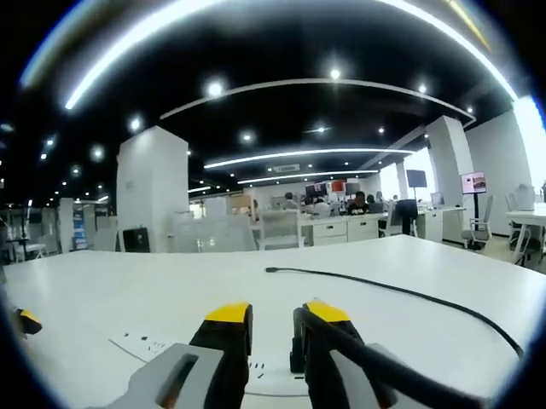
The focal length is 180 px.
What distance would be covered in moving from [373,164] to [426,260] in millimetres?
5874

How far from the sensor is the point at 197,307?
275 millimetres

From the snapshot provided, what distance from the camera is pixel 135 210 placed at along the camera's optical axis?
2.198 meters

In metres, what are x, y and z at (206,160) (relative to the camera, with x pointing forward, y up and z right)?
(5.088, 1.721, -2.139)

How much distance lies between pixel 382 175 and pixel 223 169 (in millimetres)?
5283

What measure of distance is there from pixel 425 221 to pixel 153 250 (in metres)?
3.867

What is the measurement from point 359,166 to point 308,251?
5520mm

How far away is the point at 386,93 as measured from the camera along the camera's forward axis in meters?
2.239

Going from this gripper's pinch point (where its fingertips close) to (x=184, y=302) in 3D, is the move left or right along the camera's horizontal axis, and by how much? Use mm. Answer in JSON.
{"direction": "left", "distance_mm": 186}

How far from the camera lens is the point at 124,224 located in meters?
2.226

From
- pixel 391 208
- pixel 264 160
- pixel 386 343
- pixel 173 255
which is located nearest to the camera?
pixel 386 343

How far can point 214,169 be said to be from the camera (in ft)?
16.612

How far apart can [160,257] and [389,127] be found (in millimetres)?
5108

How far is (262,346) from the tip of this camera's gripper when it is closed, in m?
0.112

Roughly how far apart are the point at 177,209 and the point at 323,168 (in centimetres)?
422.6

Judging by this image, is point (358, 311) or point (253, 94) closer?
point (358, 311)

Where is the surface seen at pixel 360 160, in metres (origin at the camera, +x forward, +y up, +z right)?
(5.160, 1.798, 2.728)

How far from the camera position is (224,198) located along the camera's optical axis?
85.43 inches

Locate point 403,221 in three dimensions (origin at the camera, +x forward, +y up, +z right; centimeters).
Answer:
(167.8, -5.3, 145.8)

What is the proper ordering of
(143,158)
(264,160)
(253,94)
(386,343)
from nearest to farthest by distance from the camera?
1. (386,343)
2. (143,158)
3. (253,94)
4. (264,160)

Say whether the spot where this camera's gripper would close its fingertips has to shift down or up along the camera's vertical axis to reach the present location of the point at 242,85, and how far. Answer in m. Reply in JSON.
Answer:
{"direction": "up", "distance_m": 2.089}

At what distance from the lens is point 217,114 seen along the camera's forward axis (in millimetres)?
3008

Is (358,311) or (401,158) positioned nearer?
(358,311)

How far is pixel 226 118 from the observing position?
3.208 meters

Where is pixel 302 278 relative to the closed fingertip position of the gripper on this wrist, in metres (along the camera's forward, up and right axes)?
(0.269, -0.087, 0.051)

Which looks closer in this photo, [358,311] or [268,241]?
[358,311]

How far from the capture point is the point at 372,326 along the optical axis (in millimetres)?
174
